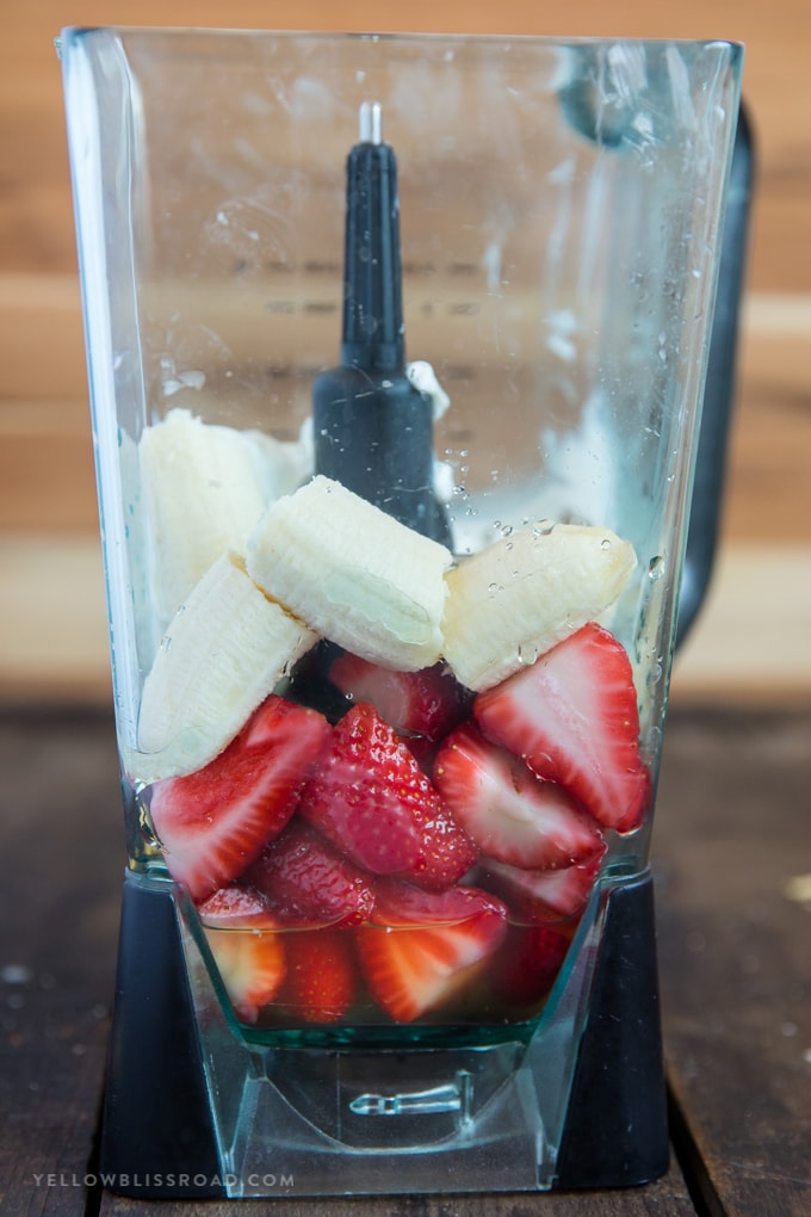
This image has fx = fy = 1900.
Give the depth of the banana piece with white flesh at (212,671) relative to the camera. Report lengths in millimeters. Format: JSON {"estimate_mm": 404}
Find the distance between the blender pitcher and the camera. Report lengths in millimeters. Format: JSON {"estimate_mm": 397}
depth of the red strawberry slice at (576,724)
Report lengths in millimeters. Format: JSON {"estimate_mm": 411}
What is the distance between the camera and the blender base at (187,1120) (millimeters)? Format: JSON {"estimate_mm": 426}
hey which is further back, the point at (156,764) or the blender handle
Format: JSON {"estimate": "blender handle"}
Looking at this photo, what's the depth of the point at (211,115) (millimeters)? Format: JSON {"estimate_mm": 432}
